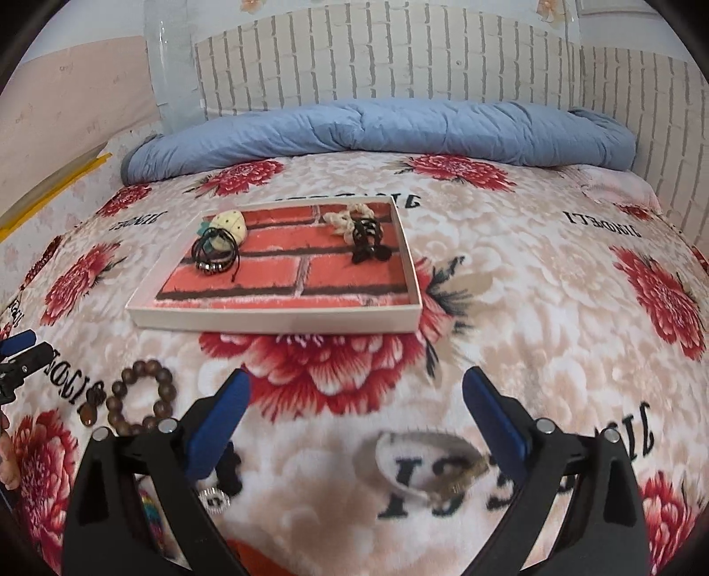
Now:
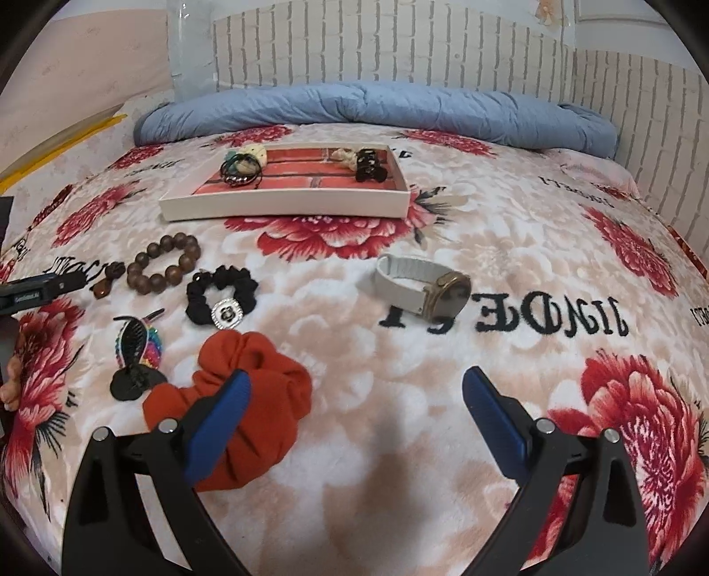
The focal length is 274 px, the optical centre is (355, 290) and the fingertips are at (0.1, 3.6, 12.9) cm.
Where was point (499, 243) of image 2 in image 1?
[529, 357]
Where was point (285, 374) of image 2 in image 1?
out of view
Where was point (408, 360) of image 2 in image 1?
[408, 554]
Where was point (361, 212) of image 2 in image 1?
[360, 330]
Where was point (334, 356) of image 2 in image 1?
[330, 557]
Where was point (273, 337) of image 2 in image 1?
[265, 529]
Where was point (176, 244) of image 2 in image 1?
[150, 373]
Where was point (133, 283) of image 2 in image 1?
[115, 426]
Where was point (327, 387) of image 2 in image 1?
out of view
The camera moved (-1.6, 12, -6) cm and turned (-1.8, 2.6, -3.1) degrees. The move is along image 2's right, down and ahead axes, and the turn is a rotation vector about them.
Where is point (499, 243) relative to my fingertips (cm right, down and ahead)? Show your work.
Match in image 1: (529, 357)
Lens distortion: too large to triangulate
Depth by eye ≈ 28.4 cm
Right of the camera ≈ 16.8 cm
Down from the camera ≈ -5.5 cm
Offset = (right, down, depth) - fingertips = (16.8, -5.5, 28.4) - (0.1, 3.6, 12.9) = (16.7, -9.1, 15.5) cm
Between the fingers? no
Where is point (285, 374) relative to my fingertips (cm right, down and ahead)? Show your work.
Match in image 1: out of view, so can't triangulate
Depth by eye ≈ 13.1 cm
Right of the camera ≈ -3.5 cm
Down from the camera ≈ 4.2 cm
Offset = (right, down, depth) - fingertips = (-3.5, 4.2, 13.1) - (0.1, 3.6, 12.9) = (-3.6, 0.6, 0.2) cm
Between the fingers? maybe
